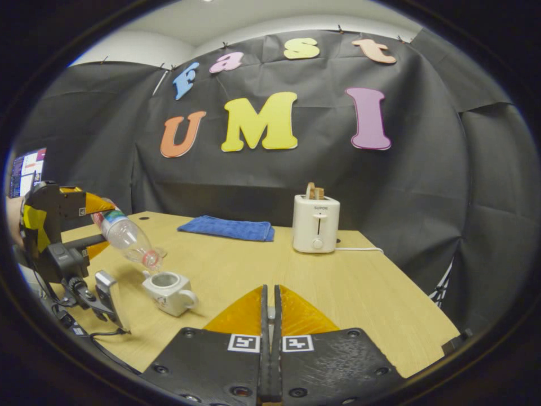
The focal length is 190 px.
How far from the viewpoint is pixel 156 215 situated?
2.729ft

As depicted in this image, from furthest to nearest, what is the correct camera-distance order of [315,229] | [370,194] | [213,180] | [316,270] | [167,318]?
1. [213,180]
2. [370,194]
3. [315,229]
4. [316,270]
5. [167,318]

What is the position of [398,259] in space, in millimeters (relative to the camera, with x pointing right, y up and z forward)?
(524, -259, 561)

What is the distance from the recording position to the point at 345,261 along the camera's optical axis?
414 mm

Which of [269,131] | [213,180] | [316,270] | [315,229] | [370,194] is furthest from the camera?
[213,180]

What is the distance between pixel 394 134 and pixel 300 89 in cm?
44.9

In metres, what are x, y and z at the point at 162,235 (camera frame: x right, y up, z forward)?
(-0.387, -0.130, 0.545)

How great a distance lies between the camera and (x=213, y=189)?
800 mm

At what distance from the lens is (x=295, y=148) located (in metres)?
0.676

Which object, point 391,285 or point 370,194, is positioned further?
point 370,194

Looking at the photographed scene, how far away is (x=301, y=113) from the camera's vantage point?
64.5cm

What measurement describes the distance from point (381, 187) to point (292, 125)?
446 mm

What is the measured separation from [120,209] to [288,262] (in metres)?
1.176

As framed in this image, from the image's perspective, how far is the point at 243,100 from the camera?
732 millimetres

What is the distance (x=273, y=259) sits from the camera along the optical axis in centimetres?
44.4

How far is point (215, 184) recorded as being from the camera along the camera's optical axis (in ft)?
2.602

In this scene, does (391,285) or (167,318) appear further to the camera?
(391,285)

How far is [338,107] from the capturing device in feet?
1.891

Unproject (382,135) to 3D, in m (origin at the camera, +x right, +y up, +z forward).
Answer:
(0.407, 0.286, 0.520)

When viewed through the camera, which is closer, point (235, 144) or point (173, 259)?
point (173, 259)

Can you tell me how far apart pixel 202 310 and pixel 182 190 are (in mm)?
778

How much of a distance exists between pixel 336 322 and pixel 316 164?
0.589 metres

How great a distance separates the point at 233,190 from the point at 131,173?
2.813 ft
